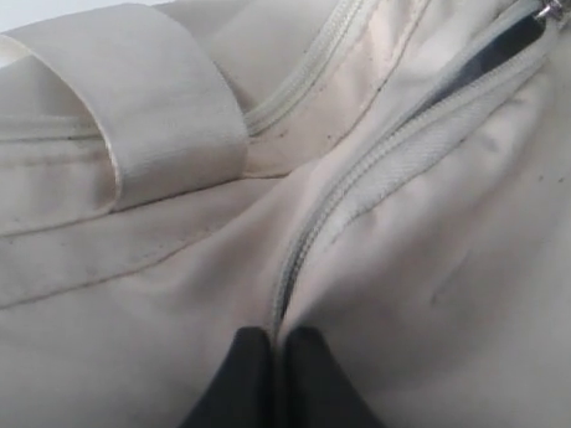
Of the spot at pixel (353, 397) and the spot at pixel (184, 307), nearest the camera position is the spot at pixel (353, 397).
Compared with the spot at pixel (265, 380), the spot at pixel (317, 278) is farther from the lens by 3 centimeters.
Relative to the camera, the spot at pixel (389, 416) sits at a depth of 13 centimeters.
